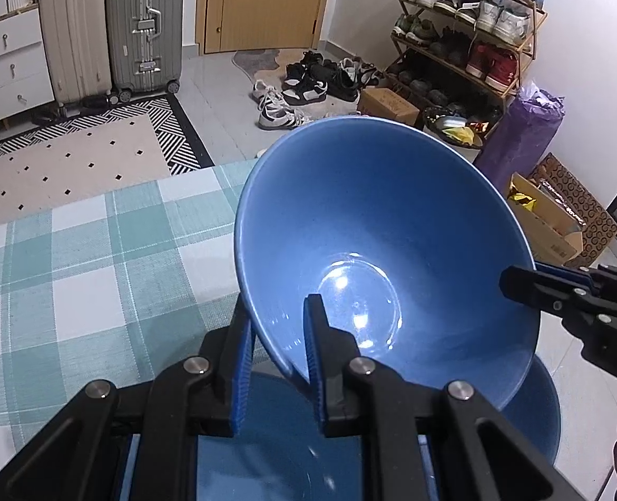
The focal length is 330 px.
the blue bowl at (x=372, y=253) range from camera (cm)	22.4
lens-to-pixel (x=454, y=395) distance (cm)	6.9
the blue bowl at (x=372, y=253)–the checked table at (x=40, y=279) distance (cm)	42.8
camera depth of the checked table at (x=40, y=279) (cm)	33.1
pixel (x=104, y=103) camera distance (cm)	152.5
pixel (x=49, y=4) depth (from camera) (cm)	84.9
